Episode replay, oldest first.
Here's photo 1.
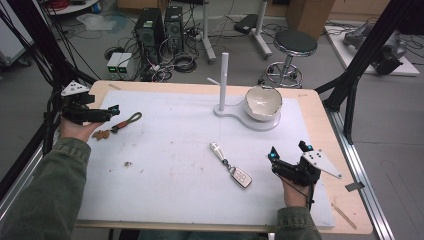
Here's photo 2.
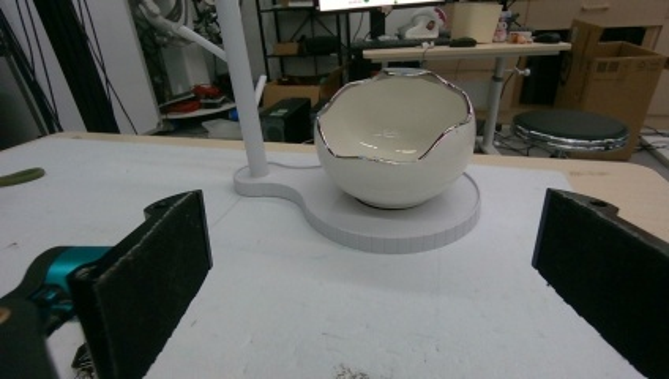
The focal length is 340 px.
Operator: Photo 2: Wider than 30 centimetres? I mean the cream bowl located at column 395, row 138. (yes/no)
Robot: No
